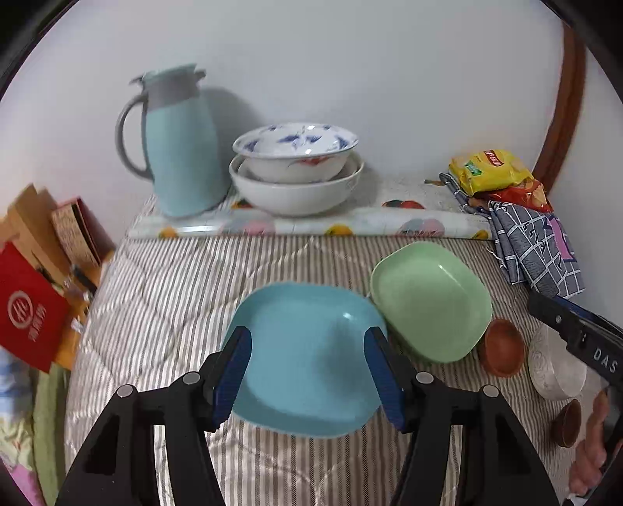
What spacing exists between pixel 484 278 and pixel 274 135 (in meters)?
0.412

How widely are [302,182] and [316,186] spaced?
3.2cm

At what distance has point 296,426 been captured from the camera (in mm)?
166

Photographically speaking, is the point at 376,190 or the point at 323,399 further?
the point at 376,190

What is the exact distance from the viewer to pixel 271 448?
169 mm

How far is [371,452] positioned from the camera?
0.542 feet

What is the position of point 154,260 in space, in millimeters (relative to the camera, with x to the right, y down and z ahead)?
(-223, -15, 297)

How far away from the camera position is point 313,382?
203mm

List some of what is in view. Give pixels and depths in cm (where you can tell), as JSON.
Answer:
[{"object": "green square plate", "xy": [428, 300], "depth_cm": 26.7}, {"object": "small brown bowl", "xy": [500, 348], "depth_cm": 21.2}, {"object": "pale blue jug", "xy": [179, 144], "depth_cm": 26.5}, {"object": "white bowl", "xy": [557, 366]}, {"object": "rolled printed sheet", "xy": [312, 226], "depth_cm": 31.4}, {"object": "blue square plate", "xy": [308, 385], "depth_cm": 20.1}]

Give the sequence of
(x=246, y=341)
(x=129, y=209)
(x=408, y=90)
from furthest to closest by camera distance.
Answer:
(x=129, y=209)
(x=408, y=90)
(x=246, y=341)

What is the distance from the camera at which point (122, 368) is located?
0.658ft

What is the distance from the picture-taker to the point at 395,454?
0.530 ft

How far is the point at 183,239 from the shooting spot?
0.323 meters

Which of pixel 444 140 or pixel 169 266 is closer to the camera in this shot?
pixel 169 266

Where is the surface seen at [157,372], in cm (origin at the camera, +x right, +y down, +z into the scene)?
(-16.2, 11.0, 20.4)

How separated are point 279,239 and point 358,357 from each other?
18.6cm

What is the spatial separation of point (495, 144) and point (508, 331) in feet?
1.502

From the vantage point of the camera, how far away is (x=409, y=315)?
254 millimetres
